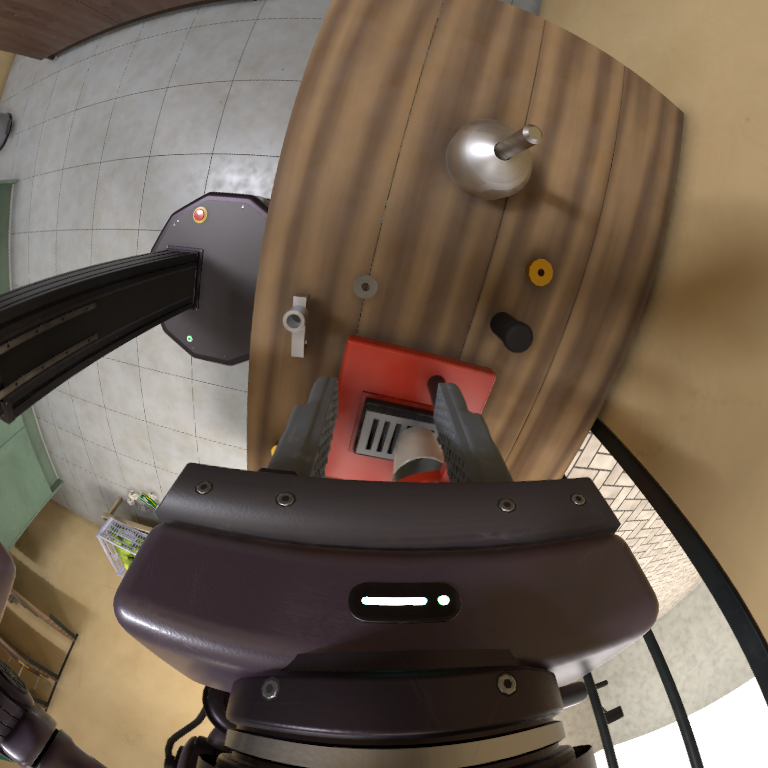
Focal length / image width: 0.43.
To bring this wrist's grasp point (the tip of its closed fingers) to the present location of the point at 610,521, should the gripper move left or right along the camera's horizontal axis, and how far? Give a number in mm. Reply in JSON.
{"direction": "right", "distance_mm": 54}

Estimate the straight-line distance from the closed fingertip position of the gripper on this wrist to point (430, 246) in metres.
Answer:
0.215

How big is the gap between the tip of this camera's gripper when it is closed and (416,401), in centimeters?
20.4

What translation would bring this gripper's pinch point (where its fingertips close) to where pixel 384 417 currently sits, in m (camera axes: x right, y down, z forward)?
(-0.001, 0.029, 0.186)

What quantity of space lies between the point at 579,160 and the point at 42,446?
9.654ft

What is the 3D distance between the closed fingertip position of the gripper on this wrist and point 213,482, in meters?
0.105

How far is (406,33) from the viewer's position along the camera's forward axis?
20.4 cm

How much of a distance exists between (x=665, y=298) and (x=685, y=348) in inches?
3.03

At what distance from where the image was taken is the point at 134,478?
4.906 ft

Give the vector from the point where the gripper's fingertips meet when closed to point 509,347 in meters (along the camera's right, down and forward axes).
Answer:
(0.121, -0.042, 0.142)

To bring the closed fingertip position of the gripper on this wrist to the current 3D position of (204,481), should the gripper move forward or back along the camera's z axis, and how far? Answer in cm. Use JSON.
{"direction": "back", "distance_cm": 9.5}

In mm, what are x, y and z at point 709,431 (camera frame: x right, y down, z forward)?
(335, 49, 218)

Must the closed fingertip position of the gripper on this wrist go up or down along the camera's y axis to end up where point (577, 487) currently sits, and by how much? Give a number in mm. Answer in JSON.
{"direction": "down", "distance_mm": 21}

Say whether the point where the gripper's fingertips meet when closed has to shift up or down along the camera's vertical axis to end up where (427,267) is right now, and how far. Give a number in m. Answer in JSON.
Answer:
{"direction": "up", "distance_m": 0.127}

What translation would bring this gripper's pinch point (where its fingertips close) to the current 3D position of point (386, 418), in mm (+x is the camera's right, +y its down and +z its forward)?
(1, 30, 187)

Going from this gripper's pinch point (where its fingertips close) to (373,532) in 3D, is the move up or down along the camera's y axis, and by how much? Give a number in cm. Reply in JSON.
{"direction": "down", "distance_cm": 2.3}

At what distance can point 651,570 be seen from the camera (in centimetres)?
221.9

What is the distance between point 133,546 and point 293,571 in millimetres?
2261

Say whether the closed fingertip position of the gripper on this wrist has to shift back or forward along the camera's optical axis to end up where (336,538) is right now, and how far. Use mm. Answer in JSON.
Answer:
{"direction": "back", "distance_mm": 104}

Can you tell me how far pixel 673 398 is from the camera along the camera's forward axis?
27.7cm
